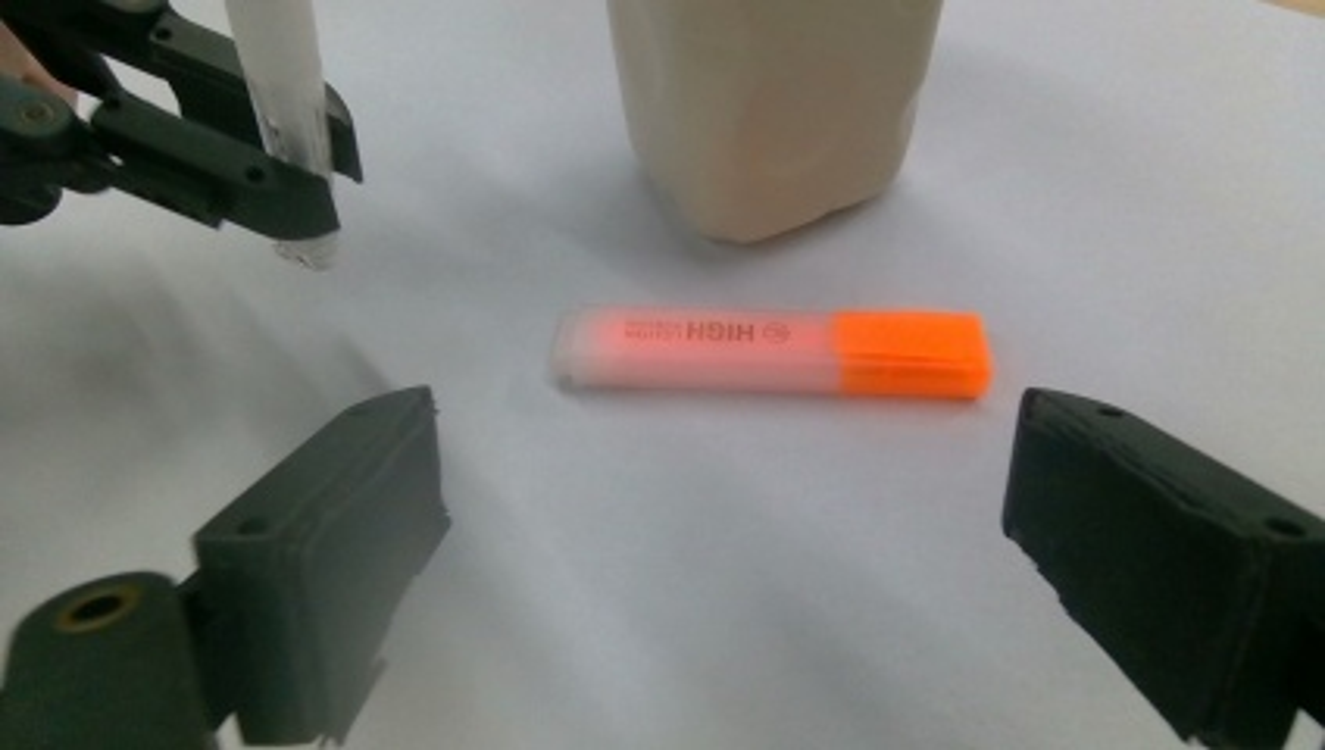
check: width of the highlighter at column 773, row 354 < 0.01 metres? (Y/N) N.
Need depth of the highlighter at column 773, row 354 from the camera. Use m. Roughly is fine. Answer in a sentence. The distance between the lens and the highlighter at column 773, row 354 is 0.19 metres.
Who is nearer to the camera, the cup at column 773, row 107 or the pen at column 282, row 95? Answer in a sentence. Of the two, the cup at column 773, row 107 and the pen at column 282, row 95, the one nearest the camera is the pen.
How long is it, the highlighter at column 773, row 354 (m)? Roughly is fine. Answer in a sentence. End to end, the highlighter at column 773, row 354 spans about 0.12 metres.
